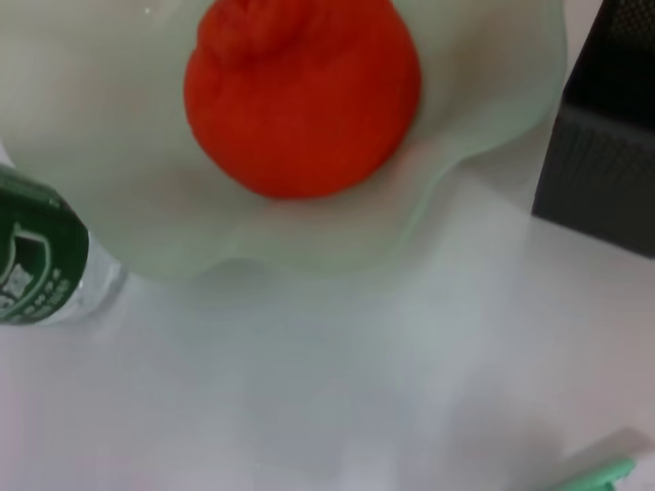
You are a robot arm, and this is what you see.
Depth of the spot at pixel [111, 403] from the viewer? It's 26.3 centimeters away.
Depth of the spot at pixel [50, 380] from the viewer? It's 27.4 centimeters away.
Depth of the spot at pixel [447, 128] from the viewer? It's 21.9 centimeters away.
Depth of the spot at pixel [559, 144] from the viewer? It's 15.6 centimeters away.
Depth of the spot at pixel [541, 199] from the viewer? It's 20.6 centimeters away.
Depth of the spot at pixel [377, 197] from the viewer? It's 21.2 centimeters away.
